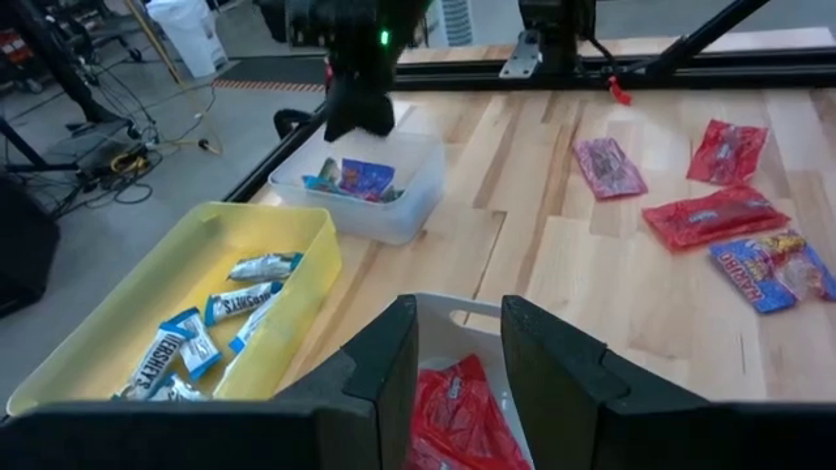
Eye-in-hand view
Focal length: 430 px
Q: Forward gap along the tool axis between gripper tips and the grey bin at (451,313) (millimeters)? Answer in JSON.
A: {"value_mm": 181}
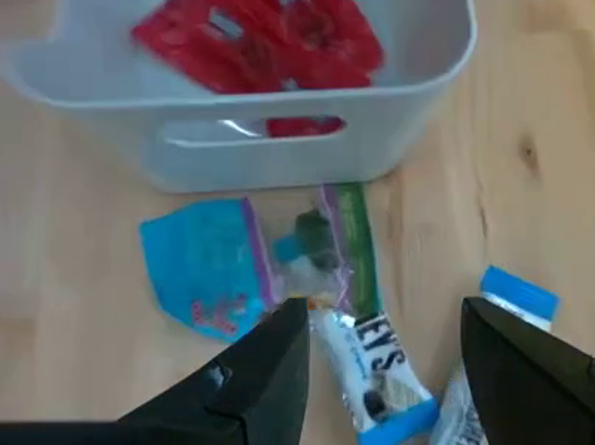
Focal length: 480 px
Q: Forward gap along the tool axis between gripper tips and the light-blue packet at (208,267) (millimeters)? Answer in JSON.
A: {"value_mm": 78}
